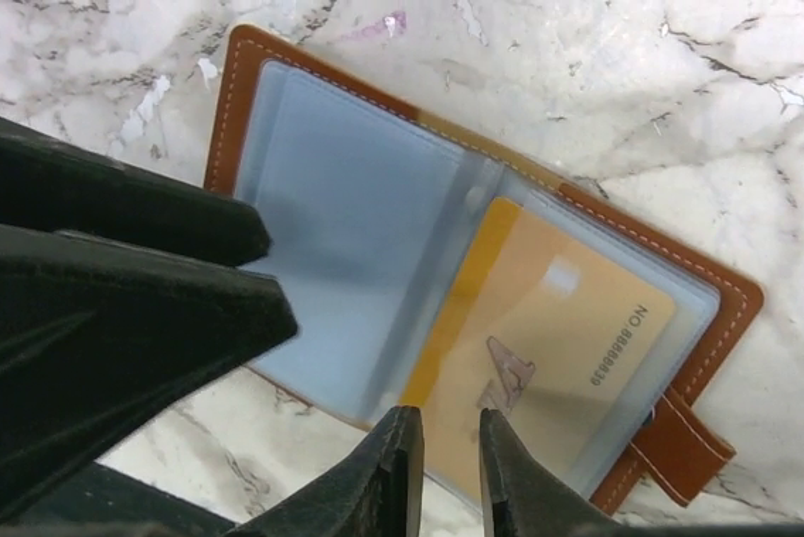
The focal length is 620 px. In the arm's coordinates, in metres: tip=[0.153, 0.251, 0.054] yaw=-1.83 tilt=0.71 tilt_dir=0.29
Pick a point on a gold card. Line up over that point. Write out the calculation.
Gold card: at (552, 319)
Going straight down, the gripper lands at: (500, 379)
Gap right in the picture ≈ 0.015 m
Gap up in the picture ≈ 0.020 m
Picture right, in the arm's axes = (cos(yaw), sin(yaw)) = (cos(-1.83), sin(-1.83)) = (-0.256, -0.967)
Picture up, in the arm's axes = (-sin(yaw), cos(yaw)) = (0.967, -0.256)
Move = gap right × picture right + gap up × picture up = 0.015 × (-0.256, -0.967) + 0.020 × (0.967, -0.256) = (0.015, -0.020) m
Goal = tip + move = (0.153, 0.251) + (0.015, -0.020) = (0.168, 0.231) m
Distance to move = √(0.015² + (-0.020)²) = 0.025 m
Lined up before moving (within 0.02 m)? 0.025 ≥ 0.02, so no
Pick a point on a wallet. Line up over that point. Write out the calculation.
Wallet: at (486, 294)
Going straight down, the gripper lands at: (500, 379)
Gap right in the picture ≈ -0.004 m
Gap up in the picture ≈ 0.025 m
Picture right, in the arm's axes = (cos(yaw), sin(yaw)) = (cos(-1.83), sin(-1.83)) = (-0.256, -0.967)
Picture up, in the arm's axes = (-sin(yaw), cos(yaw)) = (0.967, -0.256)
Move = gap right × picture right + gap up × picture up = -0.004 × (-0.256, -0.967) + 0.025 × (0.967, -0.256) = (0.025, -0.003) m
Goal = tip + move = (0.153, 0.251) + (0.025, -0.003) = (0.178, 0.248) m
Distance to move = √(0.025² + (-0.003)²) = 0.025 m
Lined up before moving (within 0.02 m)? 0.025 ≥ 0.02, so no
